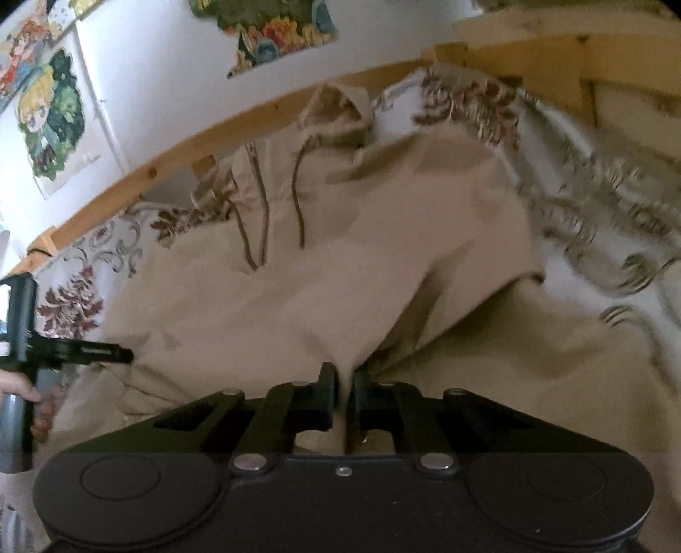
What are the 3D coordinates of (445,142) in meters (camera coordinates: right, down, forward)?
(0.108, -0.161, 0.301)

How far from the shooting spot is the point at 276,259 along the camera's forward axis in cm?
35.4

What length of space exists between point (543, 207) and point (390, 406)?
25.4 centimetres

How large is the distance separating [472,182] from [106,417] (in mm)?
452

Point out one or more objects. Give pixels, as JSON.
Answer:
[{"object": "beige hoodie", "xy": [324, 272]}]

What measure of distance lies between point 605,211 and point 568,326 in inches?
5.93

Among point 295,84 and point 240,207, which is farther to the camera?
point 295,84

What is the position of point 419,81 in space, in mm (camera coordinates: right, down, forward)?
(117, -329, 403)

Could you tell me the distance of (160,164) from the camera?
0.539 meters

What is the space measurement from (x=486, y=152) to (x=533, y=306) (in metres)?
0.189

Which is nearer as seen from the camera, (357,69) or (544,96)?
(544,96)

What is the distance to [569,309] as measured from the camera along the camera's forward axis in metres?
0.140

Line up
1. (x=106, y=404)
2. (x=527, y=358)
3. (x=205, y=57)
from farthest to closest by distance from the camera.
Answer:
(x=205, y=57)
(x=106, y=404)
(x=527, y=358)

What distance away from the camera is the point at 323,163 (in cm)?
38.2

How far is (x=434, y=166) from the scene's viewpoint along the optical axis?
315 mm

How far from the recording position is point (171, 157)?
536 millimetres

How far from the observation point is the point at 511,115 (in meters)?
0.322

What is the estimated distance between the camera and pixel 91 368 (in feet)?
1.044
